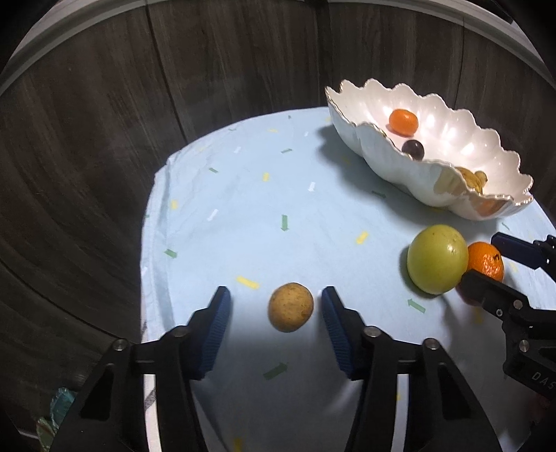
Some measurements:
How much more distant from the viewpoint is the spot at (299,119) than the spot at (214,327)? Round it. My estimate is 21 cm.
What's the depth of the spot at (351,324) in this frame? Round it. Its depth is about 8 cm.
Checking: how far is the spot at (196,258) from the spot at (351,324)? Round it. Estimated: 12 cm.
